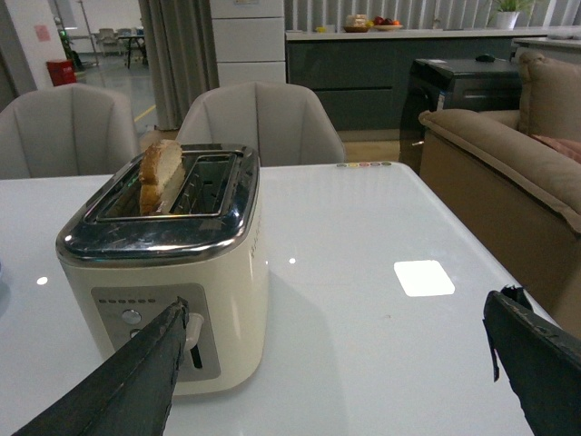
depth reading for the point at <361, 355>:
0.406 meters
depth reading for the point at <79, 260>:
0.252 meters
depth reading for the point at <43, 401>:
0.363 meters
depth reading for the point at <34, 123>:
1.011 meters
